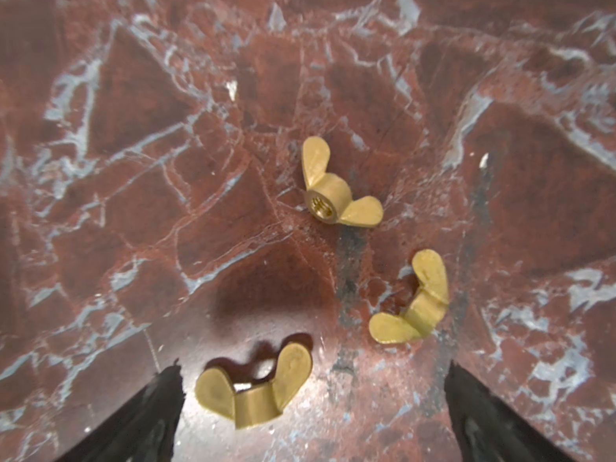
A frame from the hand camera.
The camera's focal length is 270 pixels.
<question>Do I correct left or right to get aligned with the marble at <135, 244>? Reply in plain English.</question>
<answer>The side of the gripper that the marble at <135, 244> is on is the left.</answer>
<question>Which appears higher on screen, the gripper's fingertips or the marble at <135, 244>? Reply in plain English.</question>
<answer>The marble at <135, 244> is higher in the 2D image.</answer>
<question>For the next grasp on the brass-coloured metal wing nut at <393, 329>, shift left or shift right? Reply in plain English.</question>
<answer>Relative to my fingers, the brass-coloured metal wing nut at <393, 329> is on my right.</answer>
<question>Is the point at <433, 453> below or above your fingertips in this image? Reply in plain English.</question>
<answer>The point at <433, 453> appears below the fingertips in the image.</answer>
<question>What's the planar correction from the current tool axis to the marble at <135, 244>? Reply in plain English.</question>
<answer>The alignment correction needed for the marble at <135, 244> in the gripper's own frame is 70 millimeters to the left and 33 millimeters up.</answer>
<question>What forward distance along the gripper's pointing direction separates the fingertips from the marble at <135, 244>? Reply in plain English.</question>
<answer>The along-axis distance from the fingertips to the marble at <135, 244> works out to 34 millimeters.</answer>
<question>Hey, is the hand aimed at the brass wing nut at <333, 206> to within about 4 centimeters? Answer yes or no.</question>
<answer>No.</answer>
